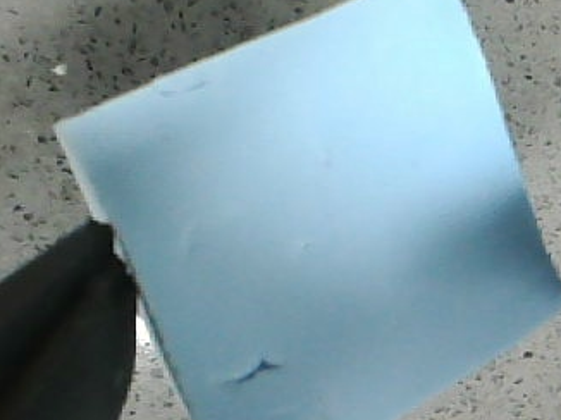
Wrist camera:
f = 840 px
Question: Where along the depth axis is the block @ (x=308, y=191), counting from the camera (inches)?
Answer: I'd estimate 4.8 inches.

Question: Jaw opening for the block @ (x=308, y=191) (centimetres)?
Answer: My estimate is 5.8 centimetres.

